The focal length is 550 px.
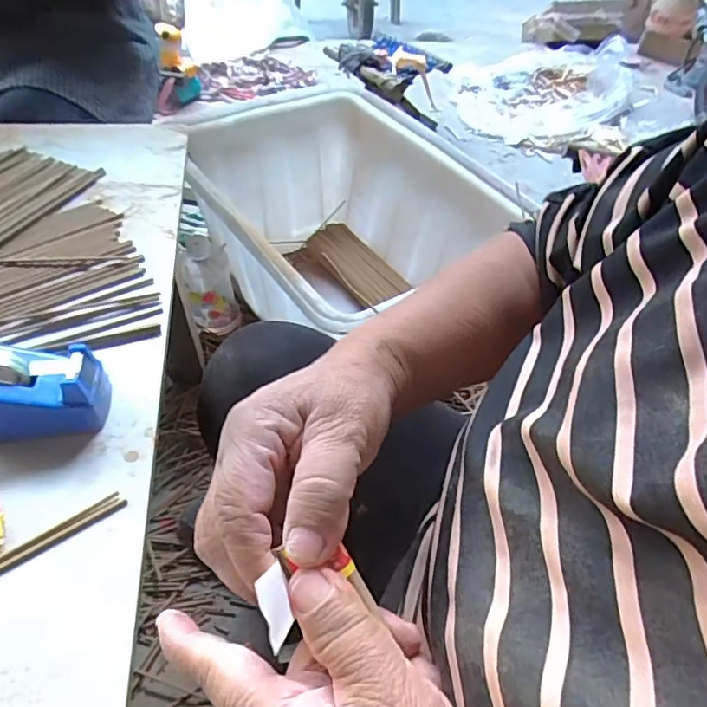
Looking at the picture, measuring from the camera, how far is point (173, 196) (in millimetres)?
605

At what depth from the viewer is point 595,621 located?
0.516ft

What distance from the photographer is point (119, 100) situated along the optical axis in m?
0.86

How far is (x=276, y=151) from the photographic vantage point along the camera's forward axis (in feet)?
3.35

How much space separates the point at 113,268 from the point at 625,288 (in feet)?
1.50

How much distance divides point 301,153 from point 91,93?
36.9cm

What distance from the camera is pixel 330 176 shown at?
3.578 feet

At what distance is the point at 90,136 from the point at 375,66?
3.071ft

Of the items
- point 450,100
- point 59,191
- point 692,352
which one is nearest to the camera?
point 692,352

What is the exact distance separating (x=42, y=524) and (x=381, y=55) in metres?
1.40

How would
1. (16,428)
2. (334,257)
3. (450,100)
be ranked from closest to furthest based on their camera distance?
(16,428)
(334,257)
(450,100)

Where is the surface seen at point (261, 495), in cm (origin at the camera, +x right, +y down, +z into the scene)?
(-3.4, 5.2, 19.7)

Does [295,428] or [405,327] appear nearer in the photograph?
[295,428]

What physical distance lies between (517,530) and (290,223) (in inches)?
39.97

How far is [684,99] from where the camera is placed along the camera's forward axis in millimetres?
1746

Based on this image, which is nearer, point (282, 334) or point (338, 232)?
point (282, 334)

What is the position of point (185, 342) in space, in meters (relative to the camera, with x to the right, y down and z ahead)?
(-0.267, -0.017, 0.866)

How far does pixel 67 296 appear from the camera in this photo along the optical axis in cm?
49.3

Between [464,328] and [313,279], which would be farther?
[313,279]

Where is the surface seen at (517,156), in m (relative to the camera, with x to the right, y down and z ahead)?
(0.453, -0.545, 1.520)

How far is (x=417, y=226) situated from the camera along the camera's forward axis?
3.093ft

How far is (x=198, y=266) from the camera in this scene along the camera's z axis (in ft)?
3.32

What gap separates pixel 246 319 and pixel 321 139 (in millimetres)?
372
